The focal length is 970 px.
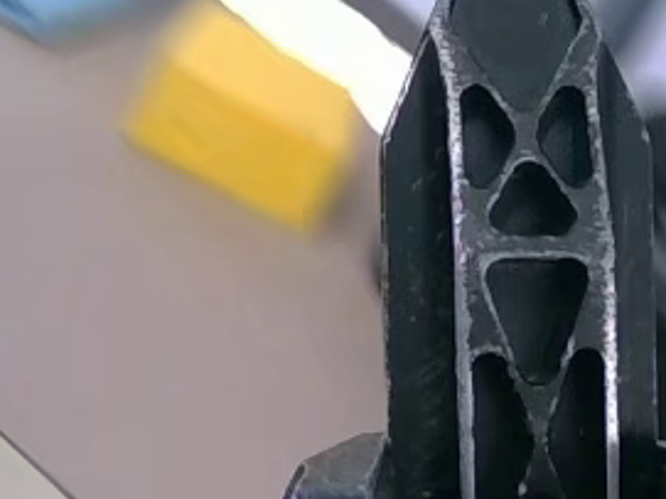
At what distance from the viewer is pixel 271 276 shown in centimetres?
42.9

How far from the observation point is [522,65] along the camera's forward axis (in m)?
0.097

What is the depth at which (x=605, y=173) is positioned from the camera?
0.308 ft

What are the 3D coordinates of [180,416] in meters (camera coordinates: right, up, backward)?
(-0.052, -0.058, -0.335)

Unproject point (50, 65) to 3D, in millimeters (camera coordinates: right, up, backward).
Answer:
(-130, 84, -478)

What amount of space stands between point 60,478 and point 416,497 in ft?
0.741

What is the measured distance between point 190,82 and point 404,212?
1.164 ft

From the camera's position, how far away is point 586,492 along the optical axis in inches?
3.43

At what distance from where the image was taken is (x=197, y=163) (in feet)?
1.467

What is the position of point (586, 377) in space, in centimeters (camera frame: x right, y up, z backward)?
(2.4, -1.2, -8.9)

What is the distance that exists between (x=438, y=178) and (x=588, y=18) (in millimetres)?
24

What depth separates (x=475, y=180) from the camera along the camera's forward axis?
9.4 cm

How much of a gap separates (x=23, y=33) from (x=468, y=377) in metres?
0.445

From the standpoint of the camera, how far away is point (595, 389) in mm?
89

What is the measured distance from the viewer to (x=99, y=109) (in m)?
0.469

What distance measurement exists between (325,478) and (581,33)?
5.2 centimetres

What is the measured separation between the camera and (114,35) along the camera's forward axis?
53.5 centimetres
